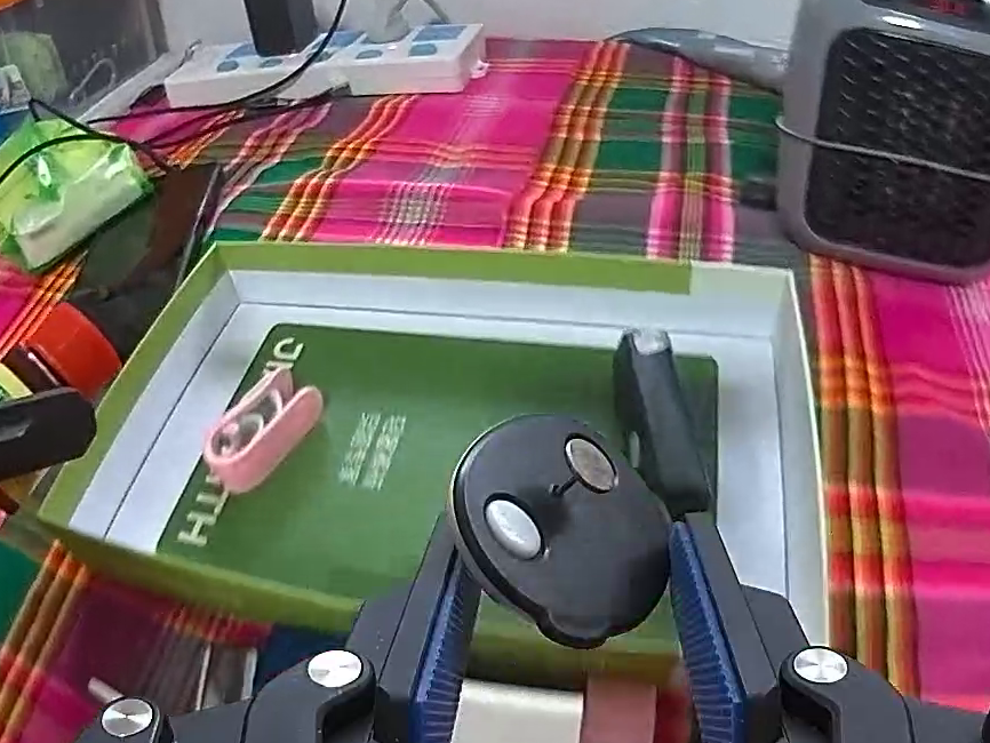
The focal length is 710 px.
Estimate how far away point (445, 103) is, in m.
0.43
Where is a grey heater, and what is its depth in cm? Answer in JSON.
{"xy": [918, 93], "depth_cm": 23.6}
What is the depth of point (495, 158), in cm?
38.0
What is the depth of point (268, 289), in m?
0.29
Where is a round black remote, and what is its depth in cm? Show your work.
Pixel: (557, 526)
Edge pixels: (478, 439), (643, 620)
Apparent span = √((643 - 478)² + (620 - 439)²) = 245 px
Real span ≈ 3.9 cm
Distance from the camera = focal length × real span / apparent span = 710 × 3.9 / 245 = 11.3 cm
